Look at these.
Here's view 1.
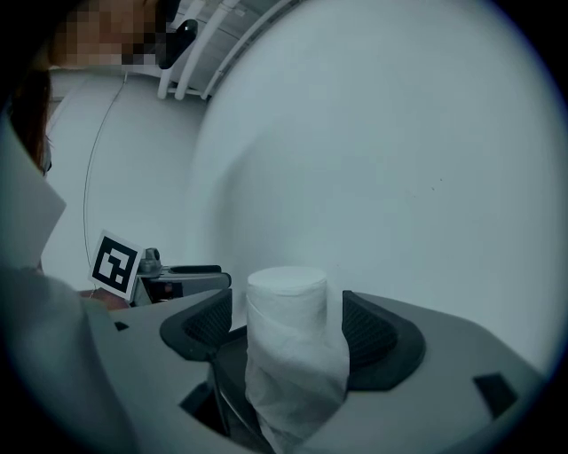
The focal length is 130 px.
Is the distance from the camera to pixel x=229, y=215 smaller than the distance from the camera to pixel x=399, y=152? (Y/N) N
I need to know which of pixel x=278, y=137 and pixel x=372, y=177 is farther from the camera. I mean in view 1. pixel x=278, y=137
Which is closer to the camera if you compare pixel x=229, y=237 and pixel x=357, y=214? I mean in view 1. pixel x=357, y=214
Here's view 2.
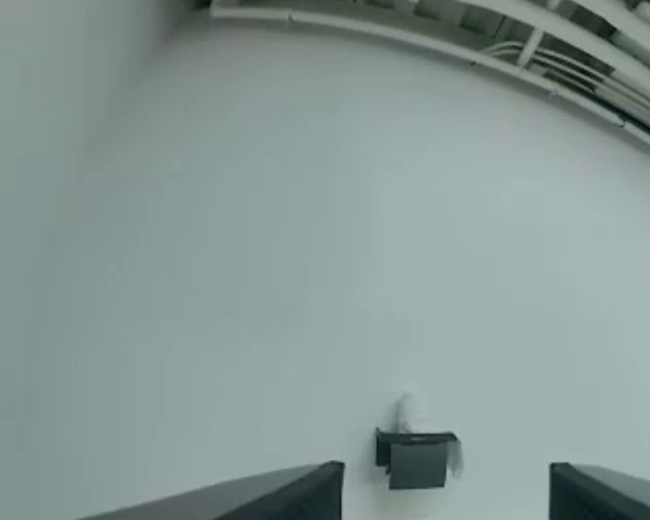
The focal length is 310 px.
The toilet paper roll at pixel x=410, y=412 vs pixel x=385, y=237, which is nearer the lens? the toilet paper roll at pixel x=410, y=412
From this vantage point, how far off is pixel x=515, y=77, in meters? around 1.125 metres
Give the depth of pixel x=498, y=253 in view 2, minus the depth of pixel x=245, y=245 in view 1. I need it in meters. 0.581 metres
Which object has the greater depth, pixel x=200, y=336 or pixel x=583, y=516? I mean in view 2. pixel x=200, y=336
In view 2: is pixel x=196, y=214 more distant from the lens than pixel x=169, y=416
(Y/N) Y
